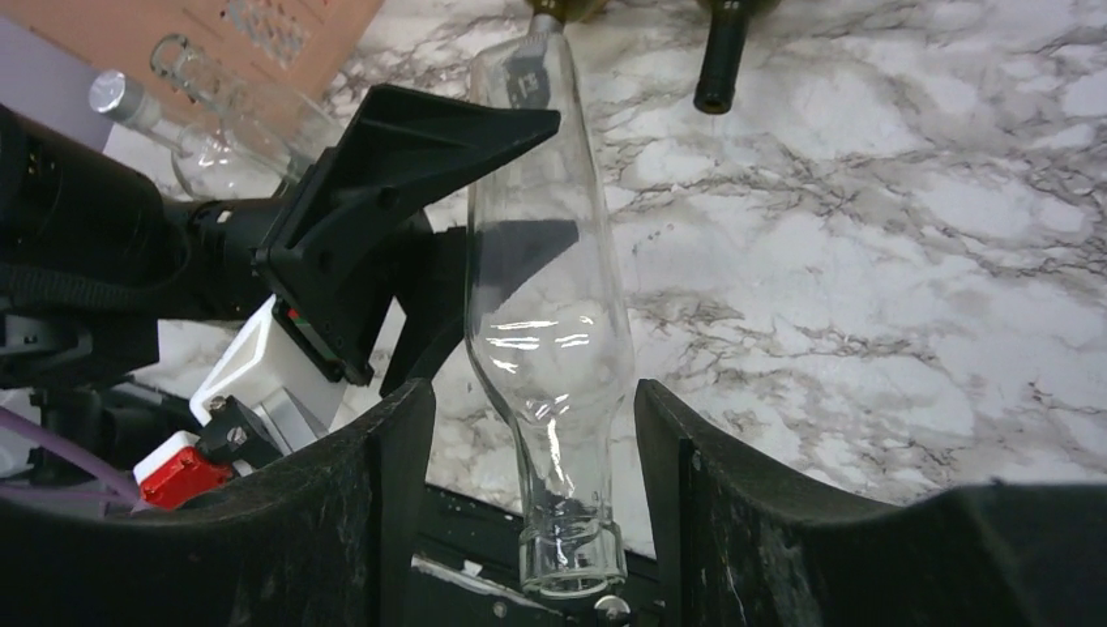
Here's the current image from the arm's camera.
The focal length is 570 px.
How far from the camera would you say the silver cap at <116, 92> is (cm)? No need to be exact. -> 38 centimeters
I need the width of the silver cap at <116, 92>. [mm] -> 37 millimeters
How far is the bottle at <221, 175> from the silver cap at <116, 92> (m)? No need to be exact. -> 0.09 meters
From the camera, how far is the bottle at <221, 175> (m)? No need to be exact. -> 0.46 meters
